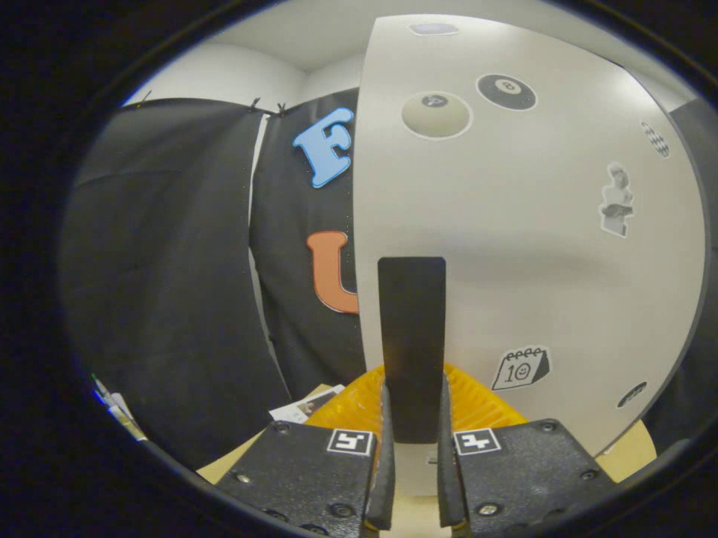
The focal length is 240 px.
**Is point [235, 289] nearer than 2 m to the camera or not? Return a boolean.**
true

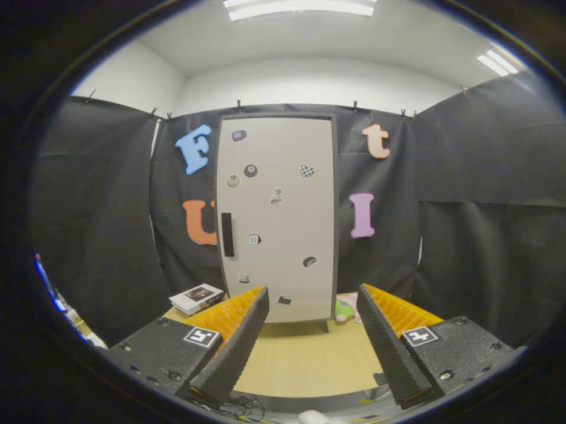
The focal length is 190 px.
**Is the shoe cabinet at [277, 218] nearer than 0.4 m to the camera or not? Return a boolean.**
false

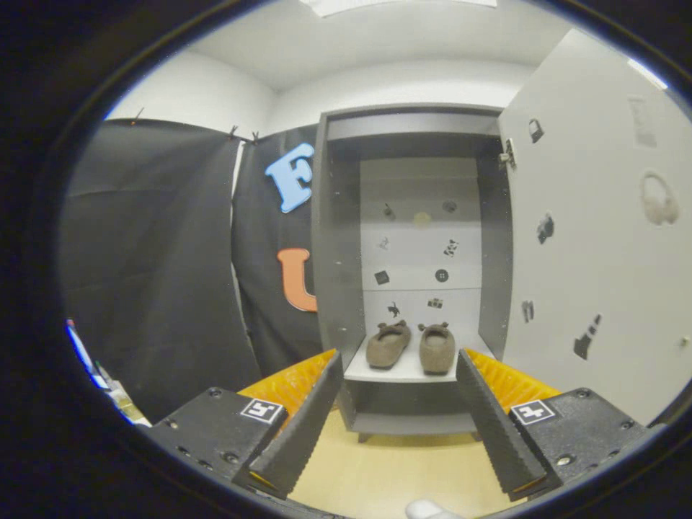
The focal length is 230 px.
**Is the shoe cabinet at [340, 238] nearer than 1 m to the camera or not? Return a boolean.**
true

